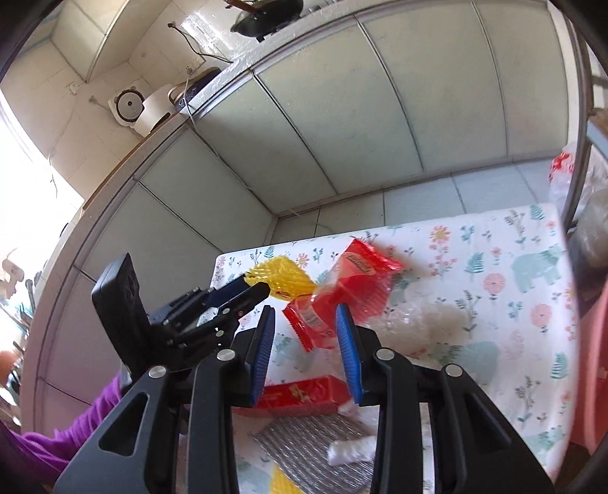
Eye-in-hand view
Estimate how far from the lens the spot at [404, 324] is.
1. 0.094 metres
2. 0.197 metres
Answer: 2
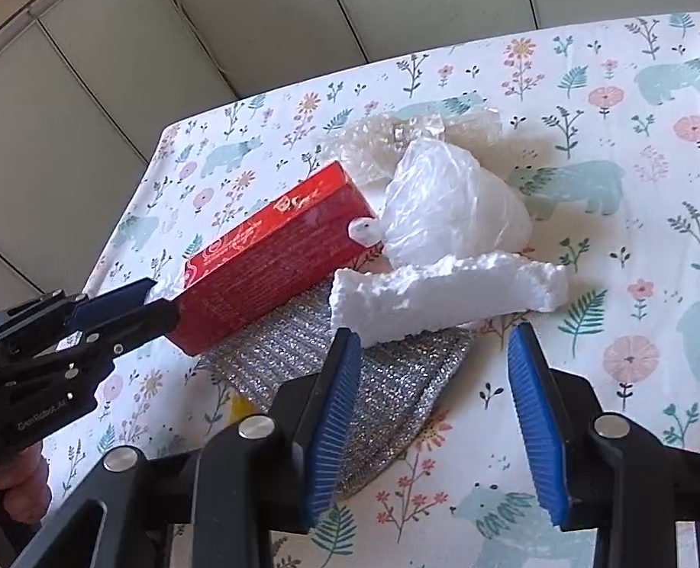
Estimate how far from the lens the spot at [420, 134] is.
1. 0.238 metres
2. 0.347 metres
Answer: 1
